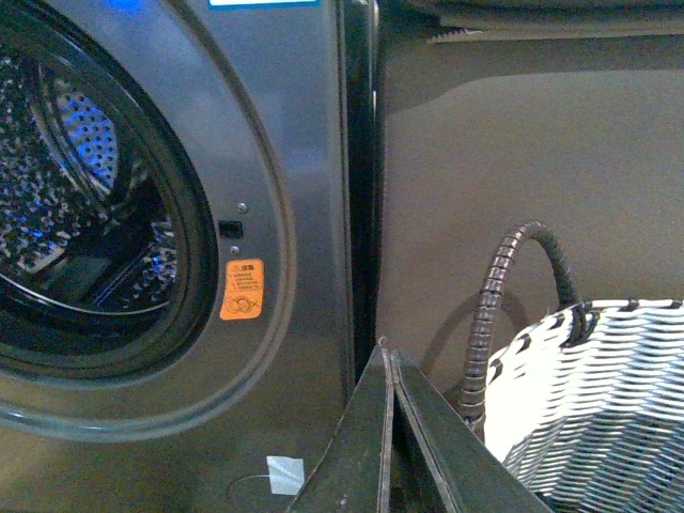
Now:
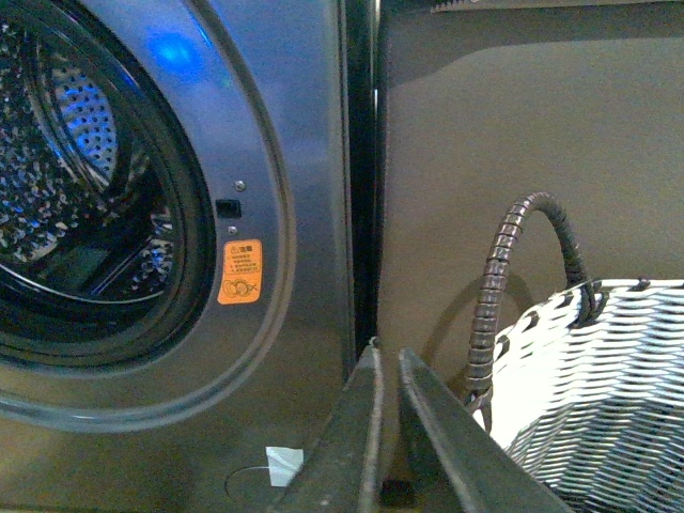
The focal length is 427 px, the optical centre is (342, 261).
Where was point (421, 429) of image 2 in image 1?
on the gripper
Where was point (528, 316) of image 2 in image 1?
[521, 339]
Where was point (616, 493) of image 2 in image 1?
[608, 502]
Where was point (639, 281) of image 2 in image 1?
[629, 302]
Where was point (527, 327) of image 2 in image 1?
[520, 349]
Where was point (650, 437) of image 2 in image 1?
[641, 449]
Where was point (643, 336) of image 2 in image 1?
[633, 353]
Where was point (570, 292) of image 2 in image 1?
[561, 314]
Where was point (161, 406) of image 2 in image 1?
[163, 417]
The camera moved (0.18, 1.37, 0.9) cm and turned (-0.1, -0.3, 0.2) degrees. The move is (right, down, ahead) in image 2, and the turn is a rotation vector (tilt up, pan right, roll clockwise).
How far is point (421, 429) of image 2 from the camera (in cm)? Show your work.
Same point in image 1: it moves with the camera, so can't triangulate
Depth by eye ~ 7.8 cm
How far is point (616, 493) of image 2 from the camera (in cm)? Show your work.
Same point in image 1: (608, 502)
Lens distortion: small
Corrected for the turn = (608, 502) rotated by (0.1, 0.3, -0.2) degrees = (612, 501)
Parallax in y = 501 - 493 = 8 px, too small to triangulate
Depth by eye ~ 42.2 cm
